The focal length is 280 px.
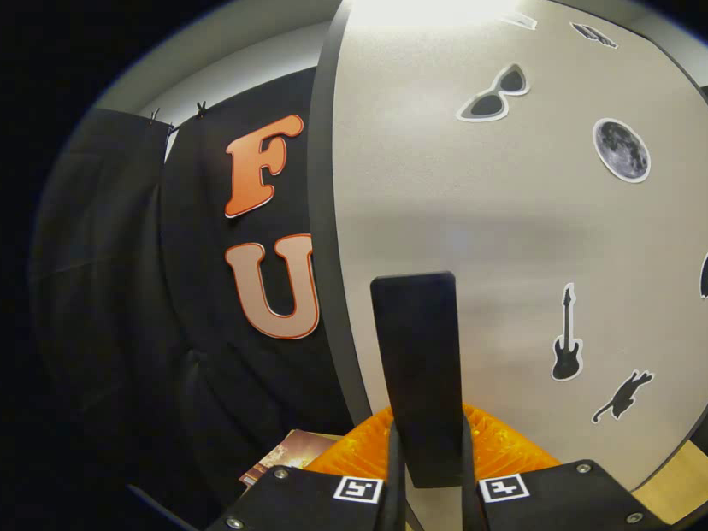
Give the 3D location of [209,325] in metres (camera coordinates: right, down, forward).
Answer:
(-0.597, 0.245, 0.992)

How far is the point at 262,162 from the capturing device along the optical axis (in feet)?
2.912

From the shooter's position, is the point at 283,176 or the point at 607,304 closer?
the point at 607,304

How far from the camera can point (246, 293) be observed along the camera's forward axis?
93.1 cm

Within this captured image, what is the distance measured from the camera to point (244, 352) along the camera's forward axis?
92.9 cm

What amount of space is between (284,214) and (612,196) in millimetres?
858

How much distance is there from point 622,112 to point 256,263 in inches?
37.87

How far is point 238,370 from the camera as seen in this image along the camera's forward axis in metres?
0.912

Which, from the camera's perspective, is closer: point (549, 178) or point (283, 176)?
point (549, 178)

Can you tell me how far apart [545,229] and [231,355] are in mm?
1086

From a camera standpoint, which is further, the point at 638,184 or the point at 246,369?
the point at 246,369

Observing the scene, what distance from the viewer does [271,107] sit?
0.906m

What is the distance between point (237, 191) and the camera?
935 millimetres

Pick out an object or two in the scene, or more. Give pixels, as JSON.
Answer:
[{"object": "shoe cabinet door", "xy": [528, 227]}, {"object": "dark flat handle", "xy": [415, 356]}]

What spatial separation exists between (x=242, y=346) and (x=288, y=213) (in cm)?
55.5

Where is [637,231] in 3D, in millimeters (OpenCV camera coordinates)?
(165, -31, 103)

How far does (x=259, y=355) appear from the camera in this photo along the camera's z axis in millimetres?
907

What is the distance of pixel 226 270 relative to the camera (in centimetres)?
97.4
